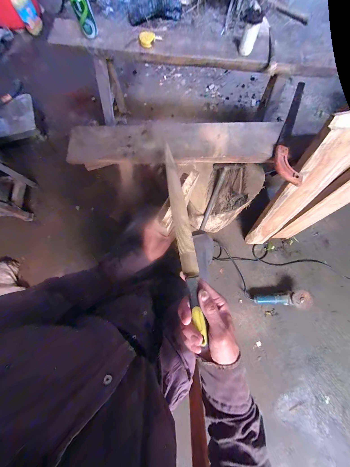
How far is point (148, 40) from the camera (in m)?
0.60
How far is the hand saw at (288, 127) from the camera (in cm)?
51.4
